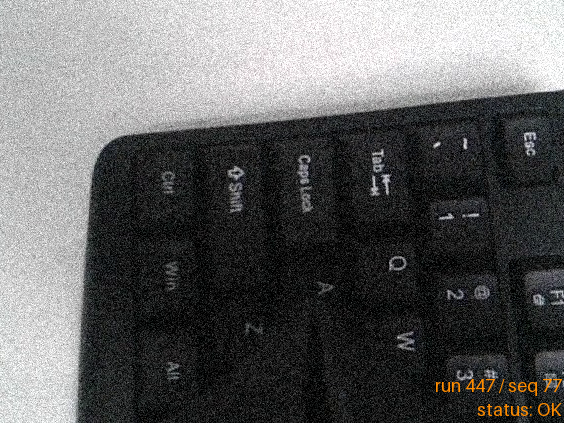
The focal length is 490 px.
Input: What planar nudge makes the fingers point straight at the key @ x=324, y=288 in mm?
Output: right 3; up 13
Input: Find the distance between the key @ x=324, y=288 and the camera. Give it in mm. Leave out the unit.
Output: 126
